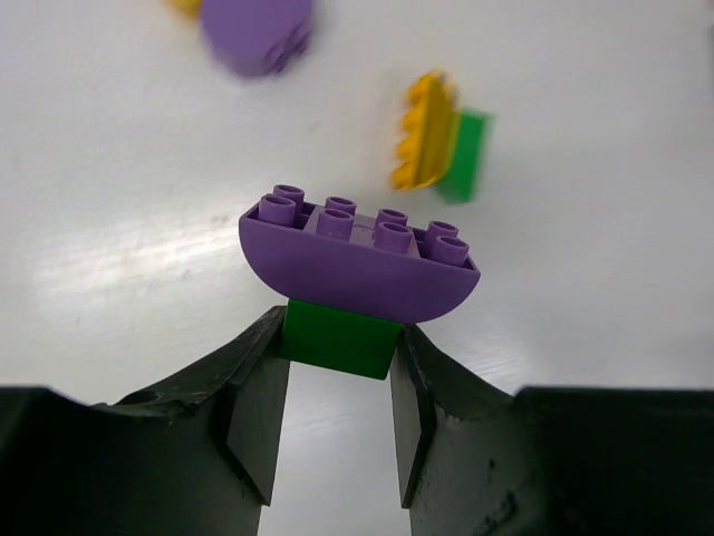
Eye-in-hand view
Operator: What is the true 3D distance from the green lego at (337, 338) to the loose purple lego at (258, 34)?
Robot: 170 mm
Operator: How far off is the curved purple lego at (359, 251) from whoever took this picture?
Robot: 111 mm
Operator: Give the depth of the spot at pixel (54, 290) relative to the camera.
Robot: 237 mm
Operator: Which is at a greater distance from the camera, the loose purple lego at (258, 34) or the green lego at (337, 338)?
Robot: the loose purple lego
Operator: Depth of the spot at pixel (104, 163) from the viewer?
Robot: 237 mm
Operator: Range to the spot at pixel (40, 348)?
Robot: 239 mm
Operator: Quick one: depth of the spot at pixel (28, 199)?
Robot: 232 mm
